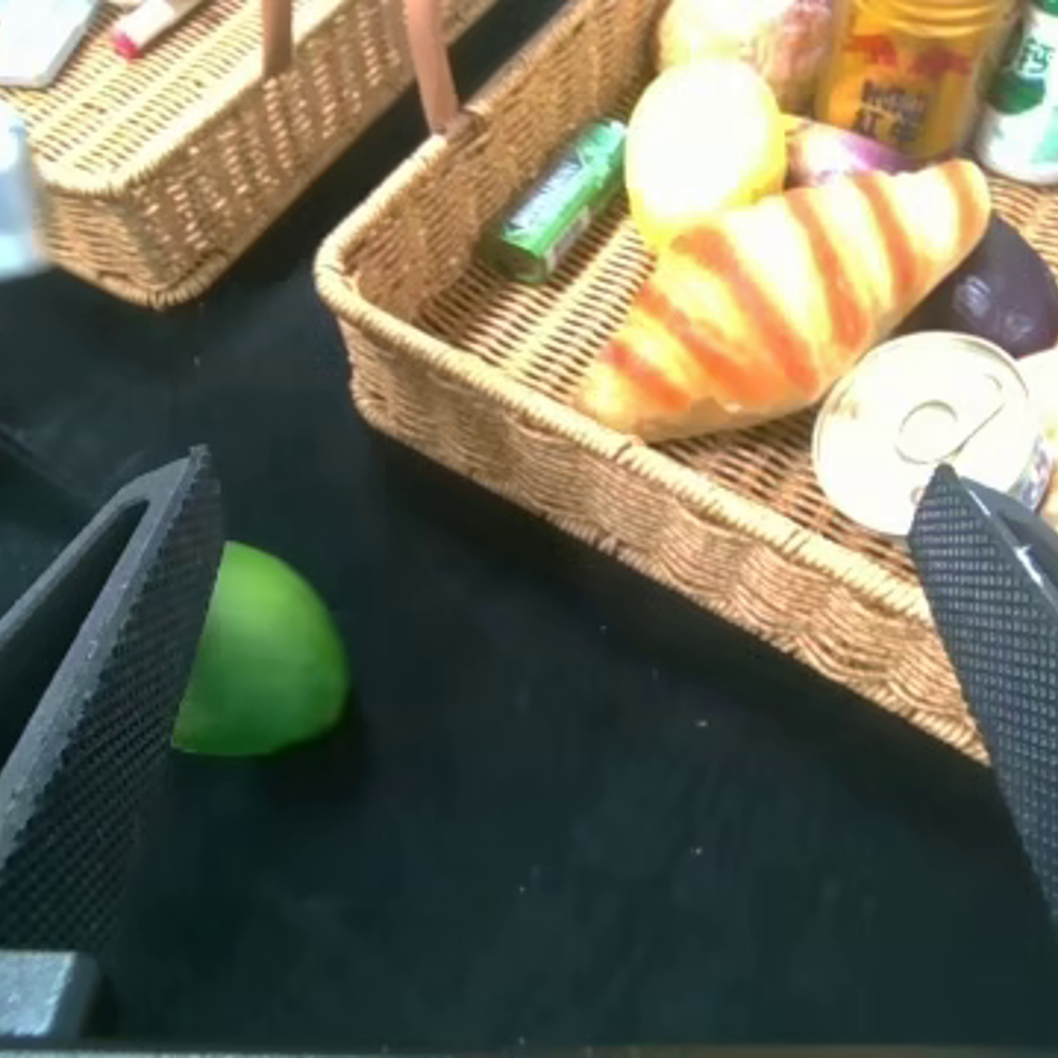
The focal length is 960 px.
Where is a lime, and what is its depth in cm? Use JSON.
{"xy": [260, 653], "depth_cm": 27.4}
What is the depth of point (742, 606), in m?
0.314
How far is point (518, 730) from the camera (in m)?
0.314
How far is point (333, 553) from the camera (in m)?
0.348
